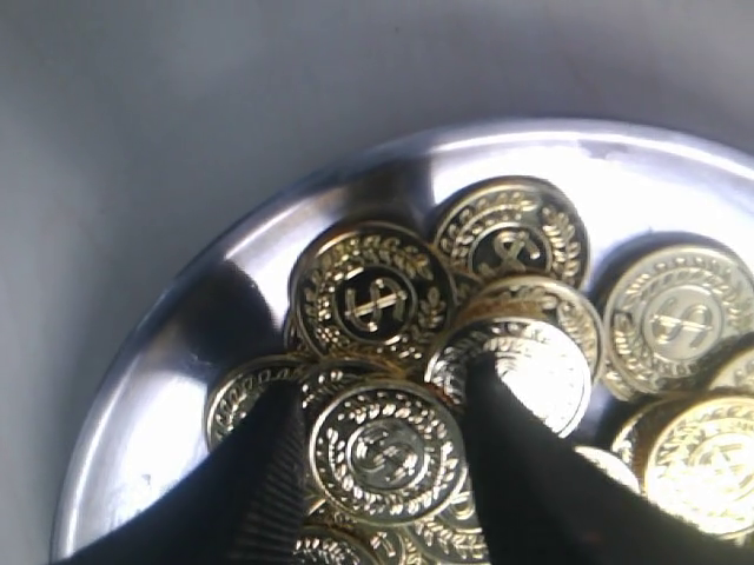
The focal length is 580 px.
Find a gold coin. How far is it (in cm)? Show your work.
Pixel: (511, 224)
Endpoints: (438, 224), (586, 234)
Size in the image = √((586 − 438)² + (234 − 224)²) = 148 px
Physical size ≈ 3.1 cm
Depth = focal length × physical size ÷ size in the image = 580 × 3.1 ÷ 148 = 12.1 cm
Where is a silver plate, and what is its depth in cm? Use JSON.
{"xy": [637, 181], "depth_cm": 12.0}
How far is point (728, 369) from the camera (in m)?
0.12
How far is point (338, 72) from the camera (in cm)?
12.4
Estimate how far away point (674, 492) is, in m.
0.13
